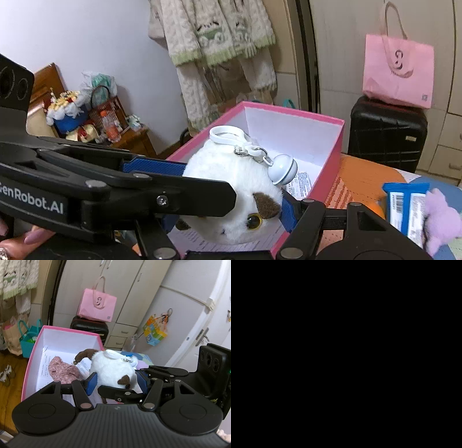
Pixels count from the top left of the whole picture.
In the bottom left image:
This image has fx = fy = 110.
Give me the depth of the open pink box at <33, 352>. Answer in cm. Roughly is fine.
Close to 21 cm.
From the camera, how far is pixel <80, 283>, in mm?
807 mm from the camera.
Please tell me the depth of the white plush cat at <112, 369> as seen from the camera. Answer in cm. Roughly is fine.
About 15 cm from the camera.
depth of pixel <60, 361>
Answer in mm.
Estimated at 307 mm.
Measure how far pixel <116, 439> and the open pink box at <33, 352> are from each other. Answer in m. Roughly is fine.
0.27 m or so.
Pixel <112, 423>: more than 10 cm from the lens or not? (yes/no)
No.
